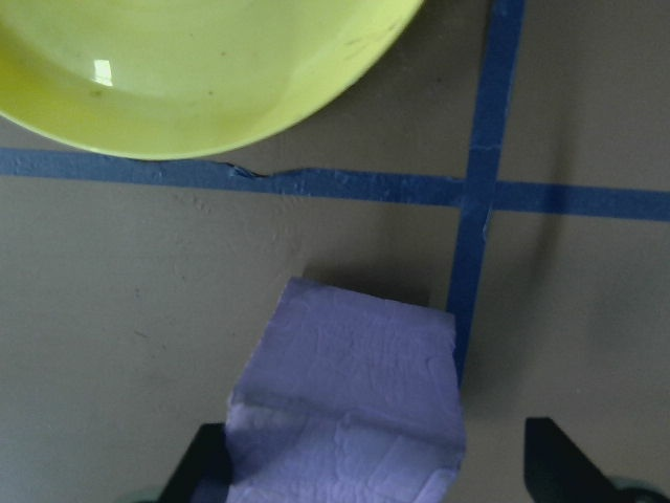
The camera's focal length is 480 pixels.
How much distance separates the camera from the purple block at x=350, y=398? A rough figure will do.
approximately 124 mm

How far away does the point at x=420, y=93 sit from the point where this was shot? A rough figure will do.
approximately 149 mm

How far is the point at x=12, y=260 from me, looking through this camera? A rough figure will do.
approximately 187 mm

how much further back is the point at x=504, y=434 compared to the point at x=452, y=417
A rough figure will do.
approximately 71 mm

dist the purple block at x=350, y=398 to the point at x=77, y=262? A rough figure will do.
approximately 124 mm

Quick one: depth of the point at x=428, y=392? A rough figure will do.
approximately 129 mm

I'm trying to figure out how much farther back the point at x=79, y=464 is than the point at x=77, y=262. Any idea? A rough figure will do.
approximately 42 mm

